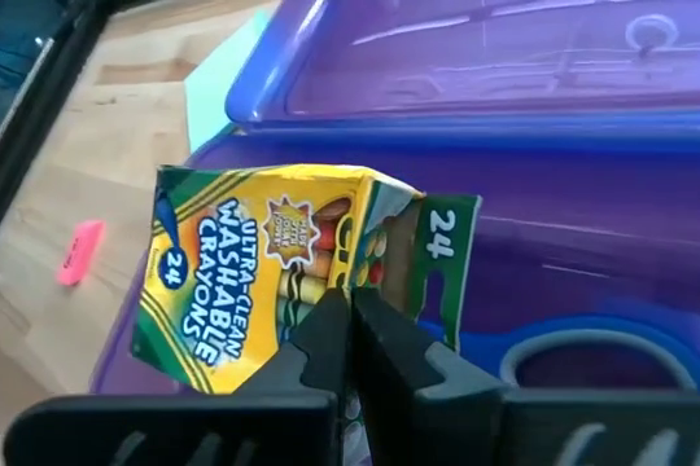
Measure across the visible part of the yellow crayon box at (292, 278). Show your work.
Real size ≈ 9.9 cm
Edge pixels: (145, 278), (463, 278)
Size in the image = 463 - 145 = 318 px
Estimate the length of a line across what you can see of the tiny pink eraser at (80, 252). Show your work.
Real size ≈ 4.9 cm
Edge pixels: (67, 285), (93, 220)
Size in the image = √((93 - 67)² + (285 - 220)²) = 70 px
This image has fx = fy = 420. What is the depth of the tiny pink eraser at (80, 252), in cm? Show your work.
Depth = focal length × real size / size in the image = 420 × 4.9 / 70 = 29.4 cm
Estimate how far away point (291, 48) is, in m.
0.24
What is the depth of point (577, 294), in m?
0.12
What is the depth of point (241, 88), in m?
0.24
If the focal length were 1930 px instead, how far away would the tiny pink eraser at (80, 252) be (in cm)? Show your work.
Depth = focal length × real size / size in the image = 1930 × 4.9 / 70 = 135.1 cm
